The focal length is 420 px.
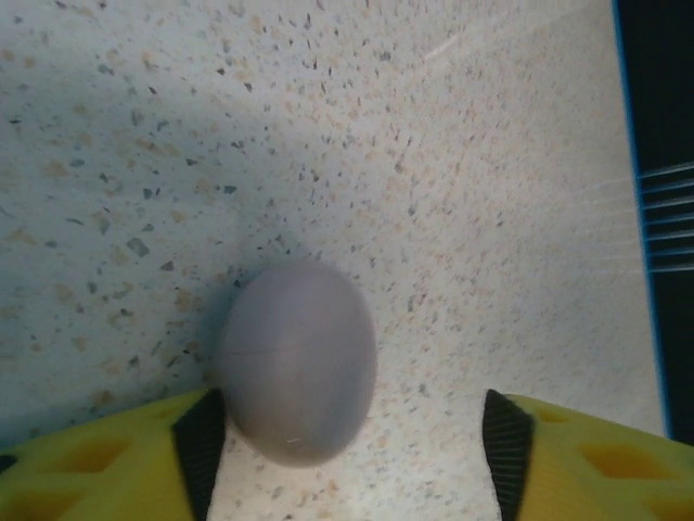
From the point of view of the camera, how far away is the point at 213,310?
0.105 meters

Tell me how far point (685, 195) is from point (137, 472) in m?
0.578

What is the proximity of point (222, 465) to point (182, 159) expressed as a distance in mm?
76

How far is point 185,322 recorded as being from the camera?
3.94 inches

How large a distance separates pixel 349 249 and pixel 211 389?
0.065 meters

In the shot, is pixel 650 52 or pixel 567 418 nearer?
pixel 567 418

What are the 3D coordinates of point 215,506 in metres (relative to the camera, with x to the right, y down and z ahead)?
(-0.032, 0.059, 0.100)

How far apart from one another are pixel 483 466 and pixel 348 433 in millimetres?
111

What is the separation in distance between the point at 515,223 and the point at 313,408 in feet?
0.586

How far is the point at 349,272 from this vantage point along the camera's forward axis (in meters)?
0.139

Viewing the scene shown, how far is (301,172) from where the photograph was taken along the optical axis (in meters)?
0.130

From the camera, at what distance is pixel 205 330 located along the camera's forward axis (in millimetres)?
103

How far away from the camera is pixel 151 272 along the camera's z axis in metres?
0.096

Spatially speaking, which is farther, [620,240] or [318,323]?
[620,240]

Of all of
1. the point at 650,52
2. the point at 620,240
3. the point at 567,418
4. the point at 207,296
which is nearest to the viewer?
the point at 567,418

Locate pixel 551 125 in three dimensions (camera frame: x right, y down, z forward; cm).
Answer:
(13.9, -9.1, 28.5)

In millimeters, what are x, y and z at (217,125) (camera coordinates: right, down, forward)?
(-34, -35, 111)

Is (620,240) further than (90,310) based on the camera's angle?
Yes

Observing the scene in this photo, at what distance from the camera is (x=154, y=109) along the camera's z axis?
10.0cm

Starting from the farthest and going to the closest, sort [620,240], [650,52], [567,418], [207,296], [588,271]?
[650,52]
[620,240]
[588,271]
[207,296]
[567,418]

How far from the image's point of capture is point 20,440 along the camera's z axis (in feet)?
0.252

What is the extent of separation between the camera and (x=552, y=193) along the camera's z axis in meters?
0.274

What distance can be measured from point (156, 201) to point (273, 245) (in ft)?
0.109
